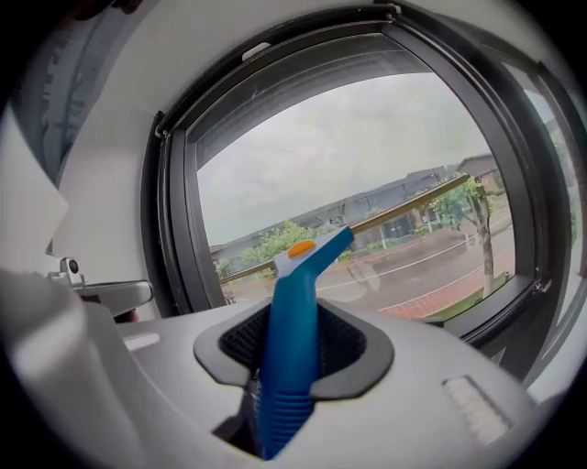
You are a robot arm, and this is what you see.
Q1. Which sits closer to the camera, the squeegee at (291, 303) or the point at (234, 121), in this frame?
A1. The squeegee at (291, 303) is nearer the lens.

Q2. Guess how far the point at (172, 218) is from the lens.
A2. The camera is 29.9 cm from the point at (172, 218).

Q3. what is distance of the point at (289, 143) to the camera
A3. 27.7 cm from the camera.

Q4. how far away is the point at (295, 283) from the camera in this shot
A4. The depth is 8.5 cm.

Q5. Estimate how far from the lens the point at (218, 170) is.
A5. Close to 34.2 cm.

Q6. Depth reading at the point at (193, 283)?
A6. It's 30.3 cm away.

